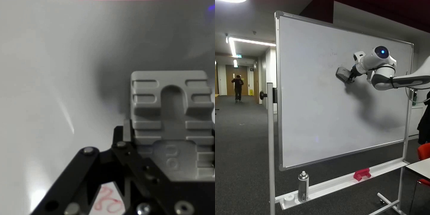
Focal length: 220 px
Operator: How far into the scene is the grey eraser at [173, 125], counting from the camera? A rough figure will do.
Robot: 14 cm
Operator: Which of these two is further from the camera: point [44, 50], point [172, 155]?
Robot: point [44, 50]
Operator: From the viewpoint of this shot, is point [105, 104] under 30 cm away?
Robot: yes
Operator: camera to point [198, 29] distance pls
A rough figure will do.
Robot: 19 cm
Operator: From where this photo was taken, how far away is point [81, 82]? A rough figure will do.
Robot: 20 cm
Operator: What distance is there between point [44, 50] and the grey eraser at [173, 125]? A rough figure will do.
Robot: 12 cm
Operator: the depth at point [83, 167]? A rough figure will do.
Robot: 11 cm
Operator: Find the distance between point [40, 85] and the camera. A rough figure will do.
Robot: 19 cm
